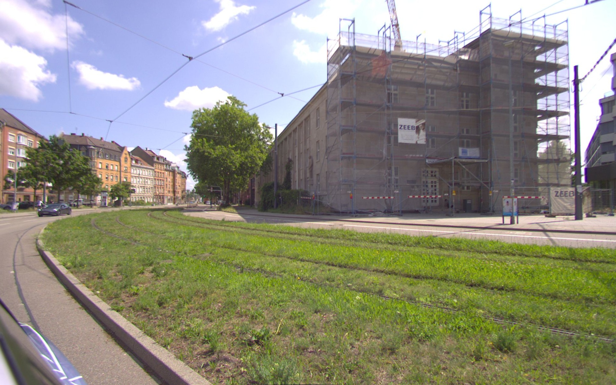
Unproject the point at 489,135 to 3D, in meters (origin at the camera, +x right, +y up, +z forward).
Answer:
(15.02, 4.42, 25.88)

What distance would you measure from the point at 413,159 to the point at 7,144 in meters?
79.3

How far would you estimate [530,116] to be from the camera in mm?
28198

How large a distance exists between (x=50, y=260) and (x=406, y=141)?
75.6 feet

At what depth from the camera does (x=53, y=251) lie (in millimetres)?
8972

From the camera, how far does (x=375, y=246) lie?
31.6 feet

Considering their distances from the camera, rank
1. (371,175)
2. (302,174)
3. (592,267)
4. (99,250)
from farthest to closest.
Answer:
(302,174) → (371,175) → (99,250) → (592,267)

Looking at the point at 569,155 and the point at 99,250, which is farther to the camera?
the point at 569,155

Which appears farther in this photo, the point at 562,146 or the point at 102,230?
the point at 562,146

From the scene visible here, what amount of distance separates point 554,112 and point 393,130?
14.7m

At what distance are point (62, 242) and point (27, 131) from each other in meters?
84.4

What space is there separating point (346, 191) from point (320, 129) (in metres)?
9.35

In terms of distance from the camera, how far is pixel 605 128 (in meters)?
59.7

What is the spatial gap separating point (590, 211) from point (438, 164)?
10.2m

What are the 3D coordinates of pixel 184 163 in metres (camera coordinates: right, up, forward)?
(-18.39, 4.24, 49.71)

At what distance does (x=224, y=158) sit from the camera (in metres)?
43.6

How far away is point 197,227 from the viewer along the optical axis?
57.0 feet

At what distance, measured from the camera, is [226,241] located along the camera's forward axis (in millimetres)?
11124

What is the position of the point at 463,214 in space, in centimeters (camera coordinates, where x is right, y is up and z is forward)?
(1295, -180, 2584)

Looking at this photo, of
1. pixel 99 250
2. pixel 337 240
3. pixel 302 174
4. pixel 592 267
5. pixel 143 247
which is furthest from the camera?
pixel 302 174

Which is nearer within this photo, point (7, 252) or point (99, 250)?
point (99, 250)

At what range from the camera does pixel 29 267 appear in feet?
24.2

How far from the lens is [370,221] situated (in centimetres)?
1931
